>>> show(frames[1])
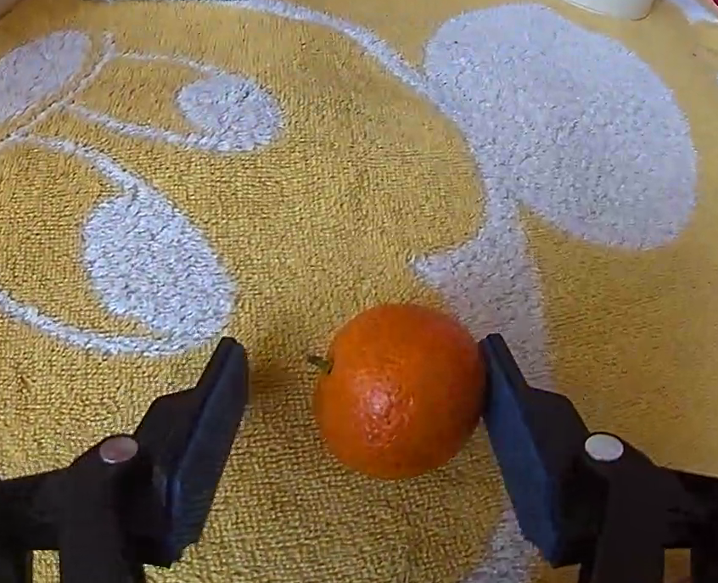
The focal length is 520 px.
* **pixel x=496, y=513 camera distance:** 12cm
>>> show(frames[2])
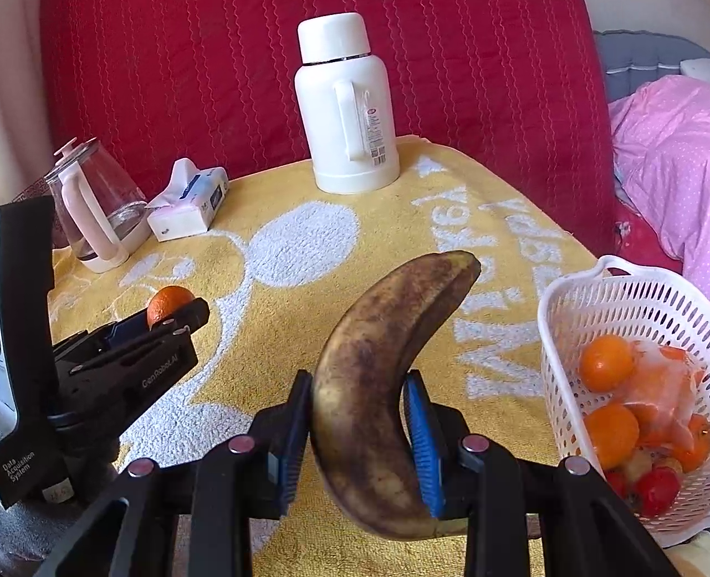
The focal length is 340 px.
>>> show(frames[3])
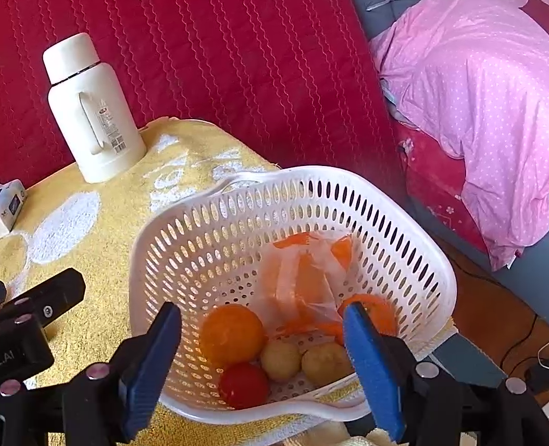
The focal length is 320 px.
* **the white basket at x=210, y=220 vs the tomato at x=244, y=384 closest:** the tomato
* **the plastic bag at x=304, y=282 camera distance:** 18cm
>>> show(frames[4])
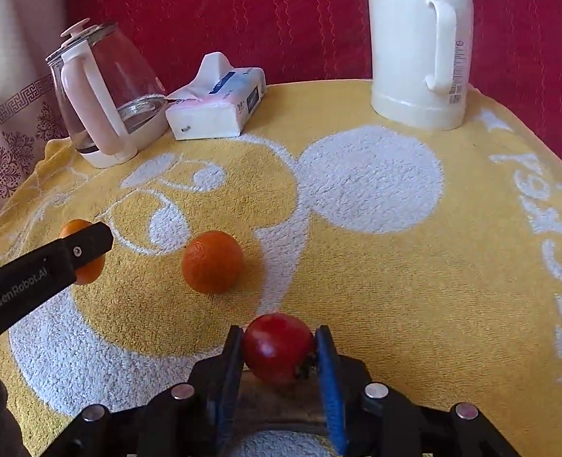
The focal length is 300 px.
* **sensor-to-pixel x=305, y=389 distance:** 11cm
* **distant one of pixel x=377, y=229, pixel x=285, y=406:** pixel x=377, y=229
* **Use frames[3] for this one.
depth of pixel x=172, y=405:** 11cm
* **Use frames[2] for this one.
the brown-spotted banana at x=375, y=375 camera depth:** 11cm
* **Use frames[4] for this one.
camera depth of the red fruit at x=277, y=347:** 10cm
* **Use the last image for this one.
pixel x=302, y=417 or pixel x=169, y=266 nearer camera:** pixel x=302, y=417
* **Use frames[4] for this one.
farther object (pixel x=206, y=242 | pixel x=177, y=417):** pixel x=206, y=242
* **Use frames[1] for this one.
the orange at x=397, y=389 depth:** 10cm
